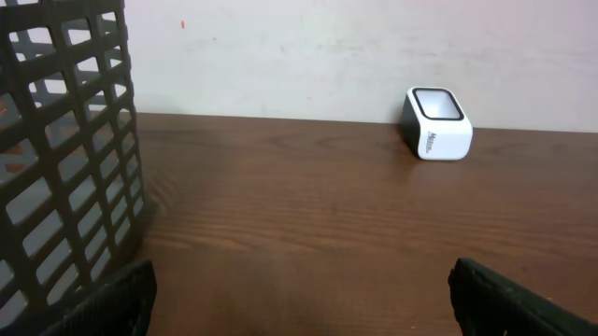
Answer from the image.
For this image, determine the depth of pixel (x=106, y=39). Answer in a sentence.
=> The distance between the lens and pixel (x=106, y=39) is 22 cm.
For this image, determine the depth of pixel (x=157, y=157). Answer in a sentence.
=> The distance between the lens and pixel (x=157, y=157) is 47 cm.
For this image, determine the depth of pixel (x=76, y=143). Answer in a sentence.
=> The distance between the lens and pixel (x=76, y=143) is 19 cm.
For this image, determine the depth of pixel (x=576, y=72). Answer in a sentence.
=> The distance between the lens and pixel (x=576, y=72) is 58 cm.
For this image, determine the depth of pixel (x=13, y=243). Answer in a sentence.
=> The distance between the lens and pixel (x=13, y=243) is 15 cm.
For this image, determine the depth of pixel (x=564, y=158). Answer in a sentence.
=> The distance between the lens and pixel (x=564, y=158) is 54 cm.
